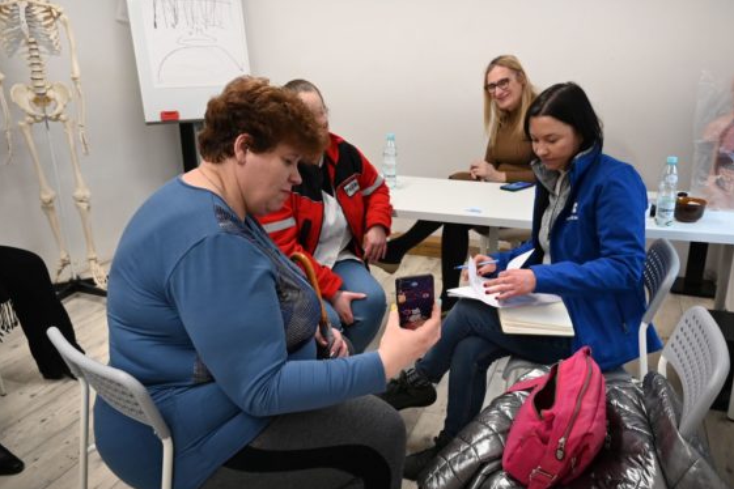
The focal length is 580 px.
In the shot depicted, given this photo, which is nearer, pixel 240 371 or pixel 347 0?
pixel 240 371

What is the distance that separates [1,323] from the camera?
2257mm

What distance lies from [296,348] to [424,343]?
26 cm

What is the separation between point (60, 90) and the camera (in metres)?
2.98

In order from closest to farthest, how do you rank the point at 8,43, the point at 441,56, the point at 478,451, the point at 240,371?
the point at 240,371 → the point at 478,451 → the point at 8,43 → the point at 441,56

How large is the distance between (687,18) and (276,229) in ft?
8.28

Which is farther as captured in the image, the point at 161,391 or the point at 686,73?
the point at 686,73

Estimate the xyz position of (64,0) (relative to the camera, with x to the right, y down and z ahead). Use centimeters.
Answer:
(-169, -137, 332)

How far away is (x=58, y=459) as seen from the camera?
78.9 inches

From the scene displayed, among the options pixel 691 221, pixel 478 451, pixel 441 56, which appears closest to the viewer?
pixel 478 451

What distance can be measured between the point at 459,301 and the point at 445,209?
25.9 inches

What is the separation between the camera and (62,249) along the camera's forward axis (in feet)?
10.3

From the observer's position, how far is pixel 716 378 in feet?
3.43

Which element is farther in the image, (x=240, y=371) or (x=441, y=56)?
(x=441, y=56)

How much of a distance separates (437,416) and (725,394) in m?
1.08

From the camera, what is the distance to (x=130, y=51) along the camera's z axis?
3.74 metres

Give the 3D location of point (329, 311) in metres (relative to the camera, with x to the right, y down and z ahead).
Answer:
(-0.12, 0.21, 1.82)

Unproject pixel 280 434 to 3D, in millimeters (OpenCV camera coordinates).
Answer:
(-163, 359, 1104)

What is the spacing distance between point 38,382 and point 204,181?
1864mm

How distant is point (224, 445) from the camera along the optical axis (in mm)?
1083

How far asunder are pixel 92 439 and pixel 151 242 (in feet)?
4.43

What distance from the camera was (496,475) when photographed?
119 cm

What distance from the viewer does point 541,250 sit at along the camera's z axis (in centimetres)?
180
